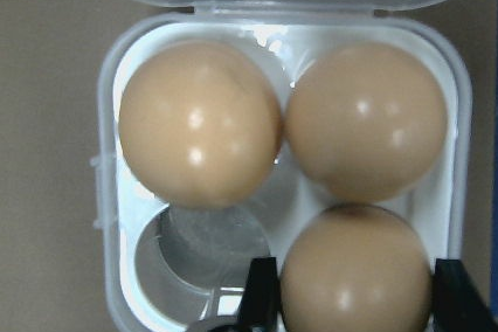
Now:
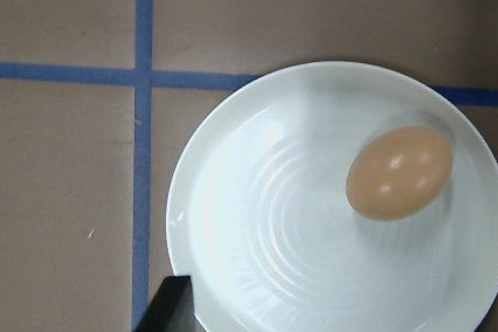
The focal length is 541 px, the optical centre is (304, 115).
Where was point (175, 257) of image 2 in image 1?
out of view
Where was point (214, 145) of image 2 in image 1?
out of view
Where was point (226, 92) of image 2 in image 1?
out of view
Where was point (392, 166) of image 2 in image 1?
out of view
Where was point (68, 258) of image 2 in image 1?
out of view
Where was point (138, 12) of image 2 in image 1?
out of view
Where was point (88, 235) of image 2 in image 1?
out of view
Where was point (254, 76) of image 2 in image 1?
out of view
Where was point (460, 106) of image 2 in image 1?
out of view
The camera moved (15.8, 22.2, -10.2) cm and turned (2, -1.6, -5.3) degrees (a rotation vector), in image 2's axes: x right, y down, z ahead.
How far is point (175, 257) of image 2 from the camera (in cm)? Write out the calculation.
Match in image 1: out of view, so can't triangulate
Depth ≈ 30.4 cm
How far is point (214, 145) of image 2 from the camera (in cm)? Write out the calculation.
Match in image 1: out of view, so can't triangulate
Depth ≈ 29.7 cm
